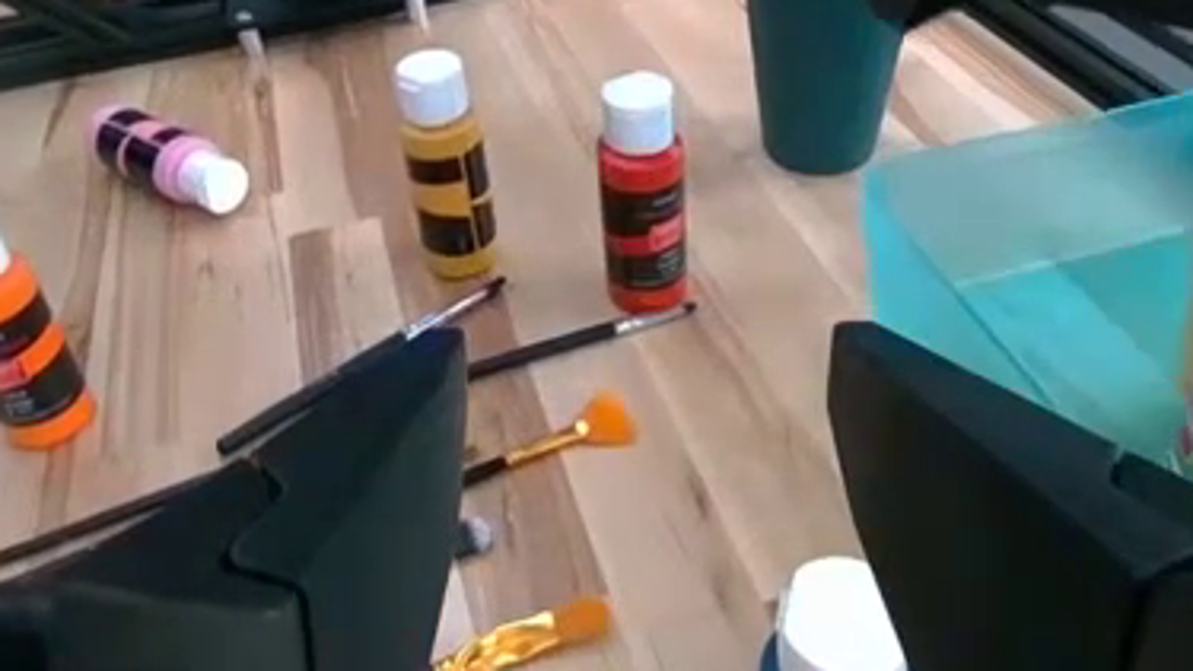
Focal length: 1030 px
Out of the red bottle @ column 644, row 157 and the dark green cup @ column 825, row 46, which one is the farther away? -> The dark green cup
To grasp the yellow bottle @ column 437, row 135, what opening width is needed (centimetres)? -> ~3.1 centimetres
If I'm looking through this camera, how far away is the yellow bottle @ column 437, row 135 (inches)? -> ~16.3 inches
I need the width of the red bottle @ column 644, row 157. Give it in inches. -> ~1.2 inches
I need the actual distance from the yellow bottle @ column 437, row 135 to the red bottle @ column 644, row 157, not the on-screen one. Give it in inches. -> ~3.4 inches
